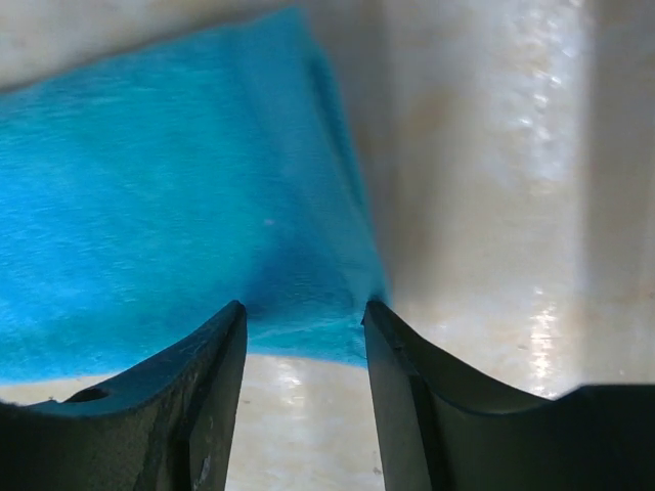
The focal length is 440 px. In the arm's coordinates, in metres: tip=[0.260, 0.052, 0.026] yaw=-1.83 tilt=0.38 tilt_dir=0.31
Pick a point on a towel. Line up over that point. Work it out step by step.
Towel: pixel (119, 196)
Spot straight below the gripper: (312, 296)
Offset right in the picture ~ -0.066 m
Offset up in the picture ~ 0.032 m
Picture right, in the arm's axes = (cos(yaw), sin(yaw)) = (cos(-1.83), sin(-1.83)) = (-0.256, -0.967)
Picture up, in the arm's axes = (-sin(yaw), cos(yaw)) = (0.967, -0.256)
Move = offset right * picture right + offset up * picture up = -0.066 * (-0.256, -0.967) + 0.032 * (0.967, -0.256) = (0.048, 0.056) m
Goal = tip + move = (0.260, 0.052) + (0.048, 0.056) = (0.308, 0.108) m
Length of the move = sqrt(0.048**2 + 0.056**2) = 0.074 m
Lined up before the move (within 0.02 m)? 0.074 >= 0.02, so no
